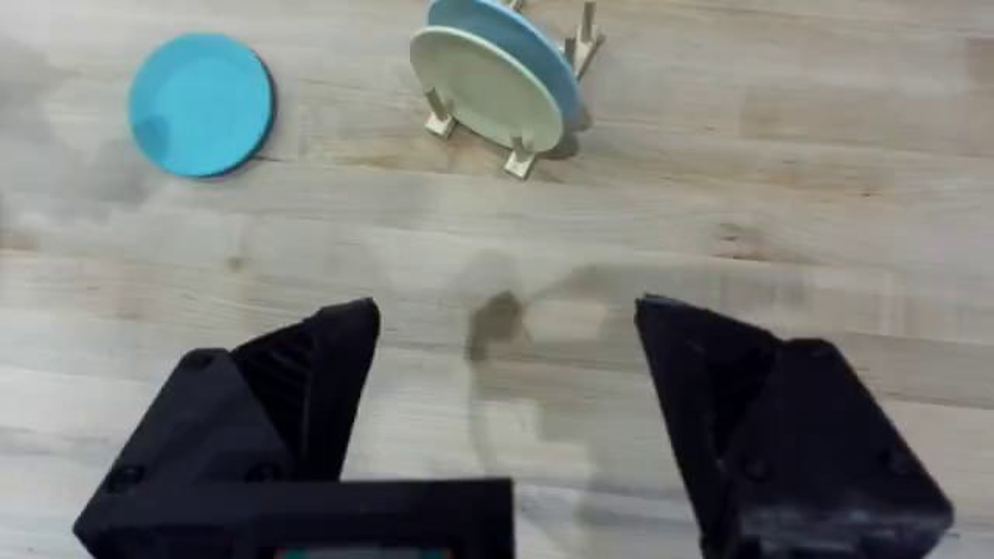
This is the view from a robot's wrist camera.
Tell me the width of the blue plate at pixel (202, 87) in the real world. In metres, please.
0.116 metres
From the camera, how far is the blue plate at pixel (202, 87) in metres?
0.448 metres
